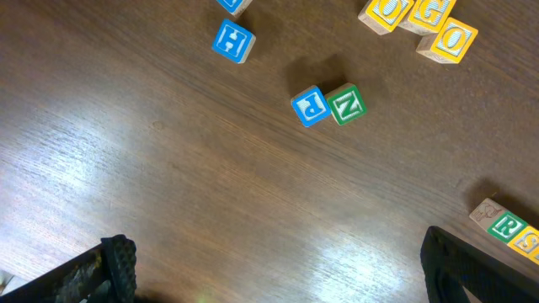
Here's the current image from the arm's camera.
my fingertips and the green-faced cube at <345, 101>, less than 26 cm apart?
A) No B) Yes
-> B
left shift needed to align gripper with the blue-faced cube at <234, 40>?
A) No B) Yes
-> B
Tell me how to nudge the arm so it's aiming right at the yellow cube at <442, 46>.
A) right by 15.5 cm, then up by 5.0 cm B) left by 15.5 cm, then up by 5.0 cm C) left by 15.5 cm, then down by 5.0 cm D) right by 15.5 cm, then down by 5.0 cm
-> A
How far must you still advance to be level with the blue-faced cube at <234, 40>?
A) 13.0 cm B) 31.8 cm C) 20.3 cm D) 8.3 cm
-> C
How far ahead along the tool axis is the yellow cube at <442, 46> from the TCP?
A) 18.9 cm B) 40.7 cm C) 8.8 cm
-> A
